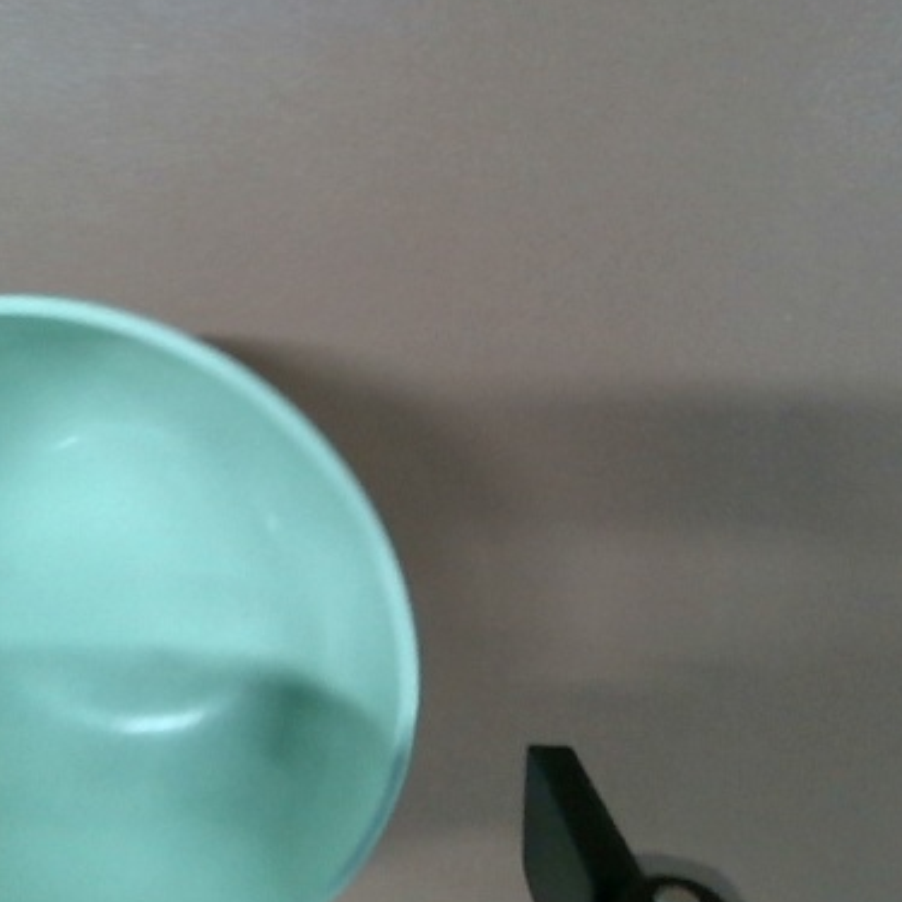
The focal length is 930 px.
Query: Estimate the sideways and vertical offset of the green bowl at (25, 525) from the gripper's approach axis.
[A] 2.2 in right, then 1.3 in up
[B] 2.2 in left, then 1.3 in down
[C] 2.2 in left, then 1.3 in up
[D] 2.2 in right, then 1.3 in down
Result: C
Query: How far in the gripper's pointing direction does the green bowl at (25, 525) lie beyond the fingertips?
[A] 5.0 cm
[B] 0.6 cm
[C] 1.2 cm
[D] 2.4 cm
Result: A
